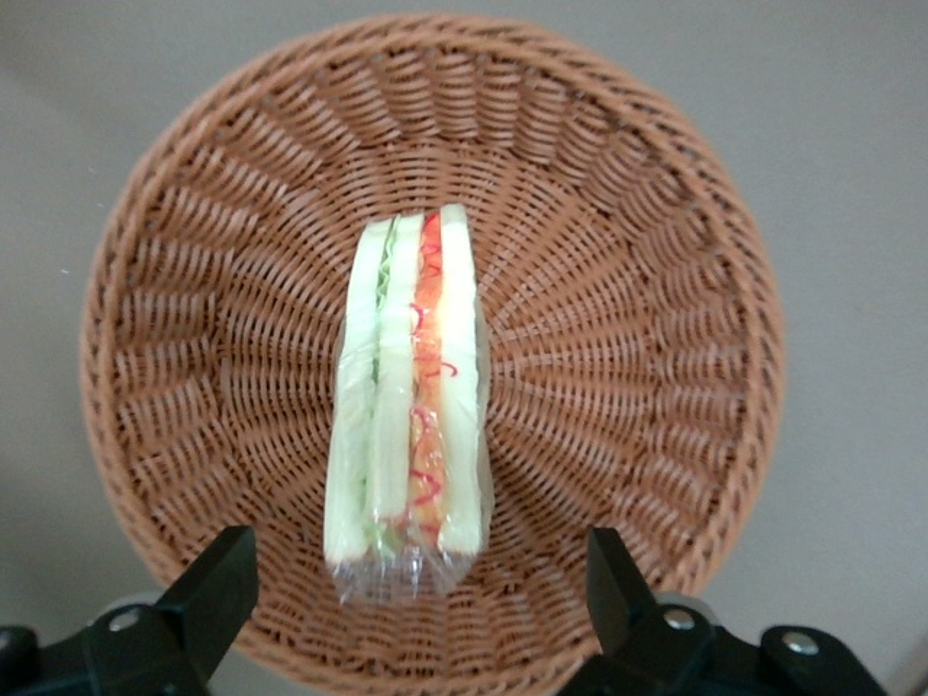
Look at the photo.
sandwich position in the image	(408, 408)
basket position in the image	(637, 348)
